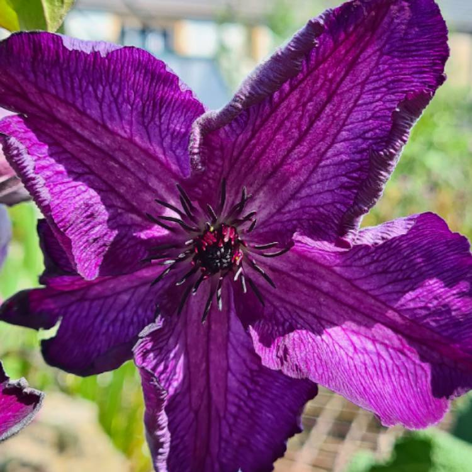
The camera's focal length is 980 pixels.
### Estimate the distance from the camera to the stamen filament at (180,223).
186 mm

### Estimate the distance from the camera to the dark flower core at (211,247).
187 mm

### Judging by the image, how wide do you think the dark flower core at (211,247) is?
28 mm

